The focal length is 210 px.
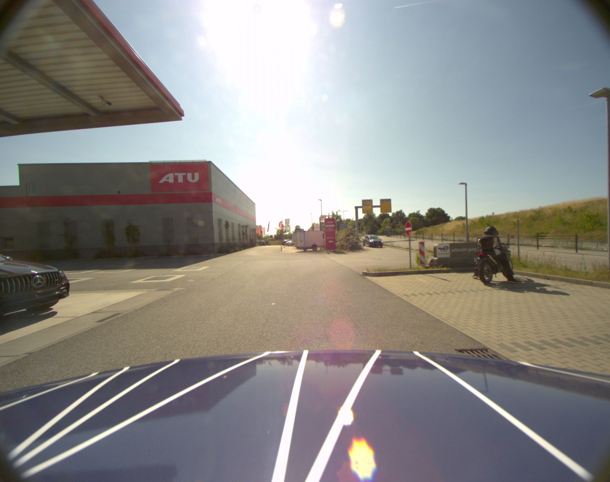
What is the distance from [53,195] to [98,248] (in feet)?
21.1

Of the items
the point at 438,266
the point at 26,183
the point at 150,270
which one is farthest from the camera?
the point at 26,183

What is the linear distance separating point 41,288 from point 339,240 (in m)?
23.6

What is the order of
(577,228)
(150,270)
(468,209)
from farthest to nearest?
(577,228) → (468,209) → (150,270)

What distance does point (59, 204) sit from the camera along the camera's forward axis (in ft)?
66.9

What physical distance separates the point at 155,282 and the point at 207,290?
10.8 ft

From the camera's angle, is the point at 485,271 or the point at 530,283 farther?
the point at 530,283

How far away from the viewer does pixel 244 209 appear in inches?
1375

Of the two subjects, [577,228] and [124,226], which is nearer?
[124,226]

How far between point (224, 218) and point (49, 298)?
20459 mm

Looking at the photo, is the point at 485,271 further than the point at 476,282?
No

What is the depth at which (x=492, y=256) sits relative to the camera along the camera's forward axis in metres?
6.27

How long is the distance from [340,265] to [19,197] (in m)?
30.5

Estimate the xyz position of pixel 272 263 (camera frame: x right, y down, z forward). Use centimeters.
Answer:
(-229, 137, 1458)

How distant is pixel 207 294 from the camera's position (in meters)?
6.83

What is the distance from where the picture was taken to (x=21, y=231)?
20.2m

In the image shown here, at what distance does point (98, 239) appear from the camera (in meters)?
20.6

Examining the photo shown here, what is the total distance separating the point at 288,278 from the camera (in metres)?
9.03

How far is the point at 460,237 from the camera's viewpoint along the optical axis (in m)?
33.5

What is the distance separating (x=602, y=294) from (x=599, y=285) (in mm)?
540

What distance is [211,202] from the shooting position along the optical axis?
2113 centimetres

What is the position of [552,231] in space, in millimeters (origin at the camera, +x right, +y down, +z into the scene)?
(28859, -1434, 25138)

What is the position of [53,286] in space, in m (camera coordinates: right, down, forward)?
(-5.65, 0.95, 4.78)
